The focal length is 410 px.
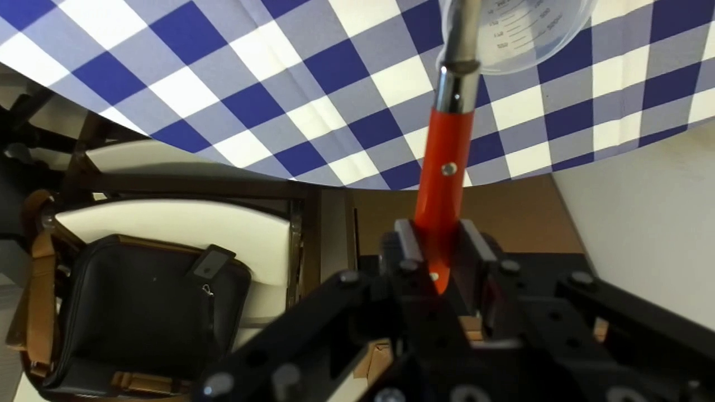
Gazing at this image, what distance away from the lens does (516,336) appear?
103mm

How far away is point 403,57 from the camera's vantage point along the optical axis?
13.57 inches

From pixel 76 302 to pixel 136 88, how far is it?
0.579 m

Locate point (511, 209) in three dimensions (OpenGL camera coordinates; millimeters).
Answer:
(383, -22, -1012)

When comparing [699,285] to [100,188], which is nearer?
[699,285]

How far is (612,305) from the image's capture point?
0.111m

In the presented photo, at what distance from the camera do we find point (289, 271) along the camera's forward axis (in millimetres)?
957

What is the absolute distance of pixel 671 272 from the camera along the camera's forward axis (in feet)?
2.463

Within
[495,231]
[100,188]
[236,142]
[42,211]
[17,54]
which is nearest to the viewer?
[17,54]

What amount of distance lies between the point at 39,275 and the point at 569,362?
0.893 metres

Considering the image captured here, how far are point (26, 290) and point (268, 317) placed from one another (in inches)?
21.43

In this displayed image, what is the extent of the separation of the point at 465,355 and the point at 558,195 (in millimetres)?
1075

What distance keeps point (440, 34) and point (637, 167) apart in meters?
0.685

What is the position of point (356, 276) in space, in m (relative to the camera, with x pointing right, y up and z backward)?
(0.000, -0.022, -0.118)

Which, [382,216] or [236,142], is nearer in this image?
[236,142]

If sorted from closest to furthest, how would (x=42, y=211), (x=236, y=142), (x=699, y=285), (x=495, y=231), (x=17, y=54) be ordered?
(x=17, y=54)
(x=236, y=142)
(x=699, y=285)
(x=42, y=211)
(x=495, y=231)

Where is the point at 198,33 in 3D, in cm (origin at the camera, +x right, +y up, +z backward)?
(-12.3, 13.0, -31.8)

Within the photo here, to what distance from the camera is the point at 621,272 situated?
864 mm

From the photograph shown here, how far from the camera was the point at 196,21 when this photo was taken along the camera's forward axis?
0.310 meters

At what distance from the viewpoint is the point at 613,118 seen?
0.411m

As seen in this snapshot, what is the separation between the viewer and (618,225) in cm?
86.7

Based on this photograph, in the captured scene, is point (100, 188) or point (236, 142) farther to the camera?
point (100, 188)

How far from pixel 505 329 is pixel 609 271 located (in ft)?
3.122
